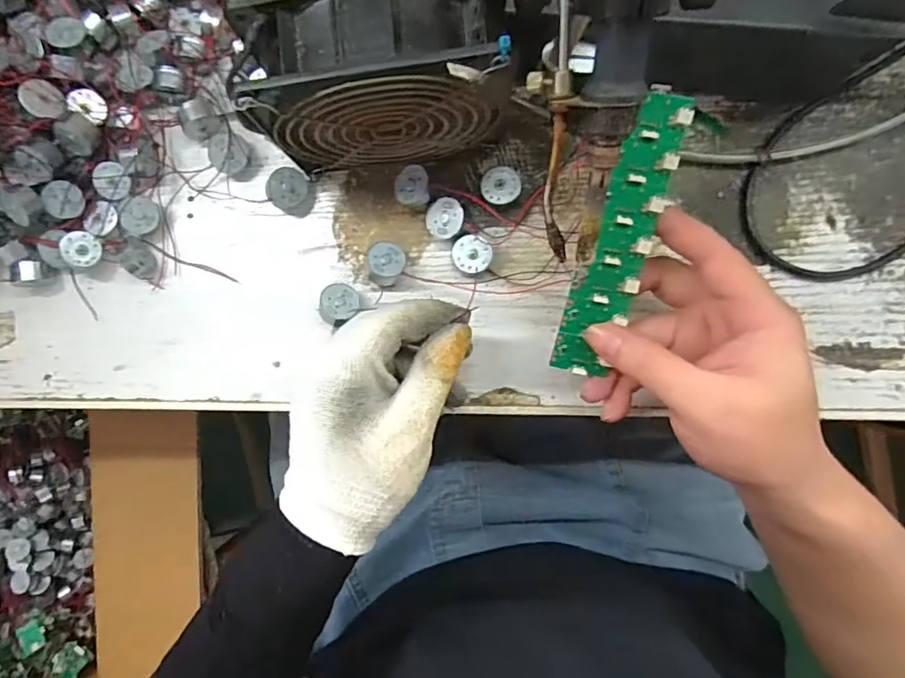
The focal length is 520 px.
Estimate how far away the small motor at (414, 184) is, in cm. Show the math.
Endpoints: (412, 164), (412, 209)
Actual span ≈ 2.7 cm
Span in the image = 209 − 164 = 45 px
Depth = focal length × actual span / span in the image = 520 × 2.7 / 45 = 31.2 cm
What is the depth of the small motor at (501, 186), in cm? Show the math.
Endpoints: (480, 186), (522, 186)
Actual span ≈ 2.5 cm
Span in the image = 522 − 480 = 42 px
Depth = focal length × actual span / span in the image = 520 × 2.5 / 42 = 31.0 cm
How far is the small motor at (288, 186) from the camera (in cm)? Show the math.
Endpoints: (265, 189), (311, 189)
Actual span ≈ 2.9 cm
Span in the image = 311 − 265 = 46 px
Depth = focal length × actual span / span in the image = 520 × 2.9 / 46 = 32.8 cm
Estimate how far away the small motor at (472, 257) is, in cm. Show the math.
Endpoints: (450, 255), (493, 255)
Actual span ≈ 2.6 cm
Span in the image = 493 − 450 = 43 px
Depth = focal length × actual span / span in the image = 520 × 2.6 / 43 = 31.4 cm
